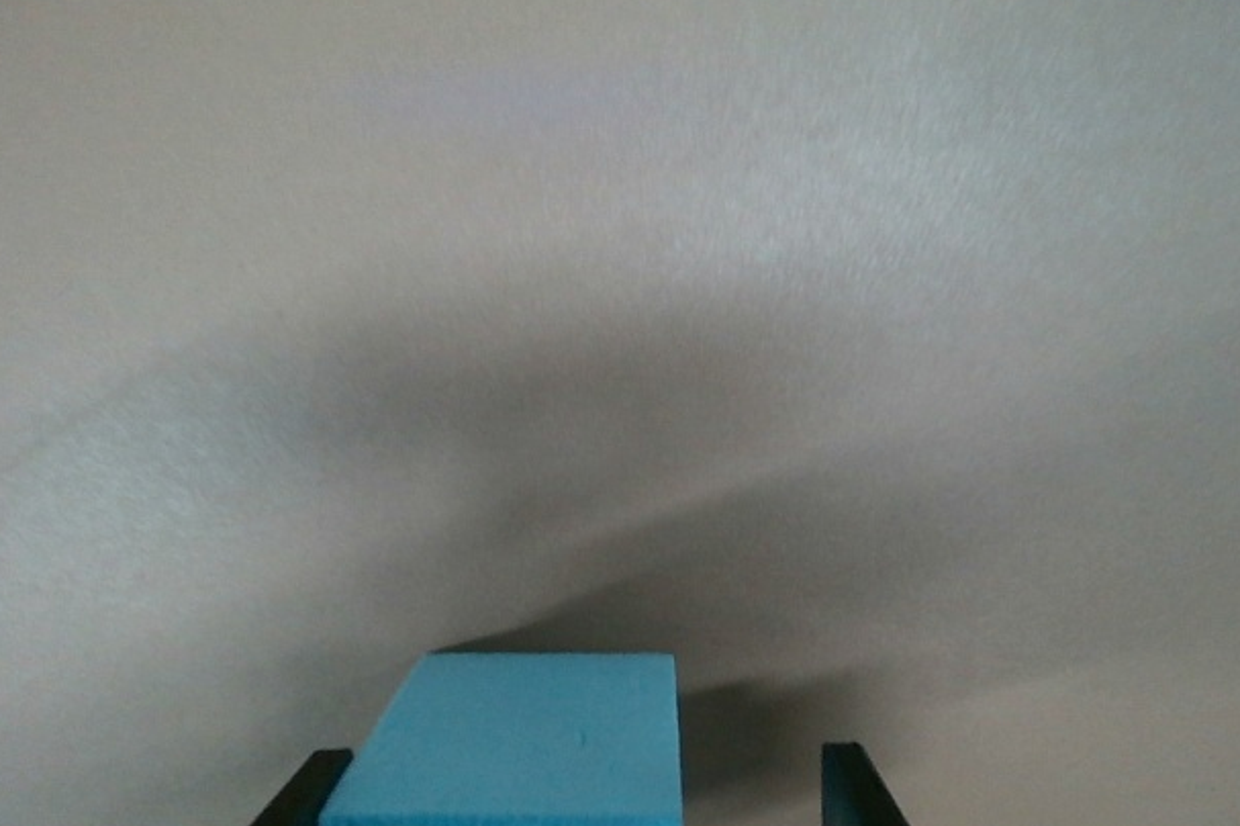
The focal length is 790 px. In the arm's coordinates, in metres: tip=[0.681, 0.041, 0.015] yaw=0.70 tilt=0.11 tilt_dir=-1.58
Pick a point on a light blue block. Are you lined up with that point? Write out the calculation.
Light blue block: pixel (521, 792)
Where the gripper would land: (591, 755)
Gap right in the picture: about -0.007 m
Gap up in the picture: about 0.014 m (as if seen from straight overhead; perspective puts the point's pixel below the landing spot)
Picture right, in the arm's axes = (cos(yaw), sin(yaw)) = (cos(0.70), sin(0.70)) = (0.765, 0.644)
Picture up, in the arm's axes = (-sin(yaw), cos(yaw)) = (-0.644, 0.765)
Move = gap right * picture right + gap up * picture up = -0.007 * (0.765, 0.644) + 0.014 * (-0.644, 0.765) = (-0.014, 0.006) m
New position = tip + move = (0.681, 0.041) + (-0.014, 0.006) = (0.667, 0.047) m
Distance to move = sqrt((-0.014)^2 + 0.006^2) = 0.015 m
Lined up (within 0.02 m)? 0.015 < 0.02, so yes
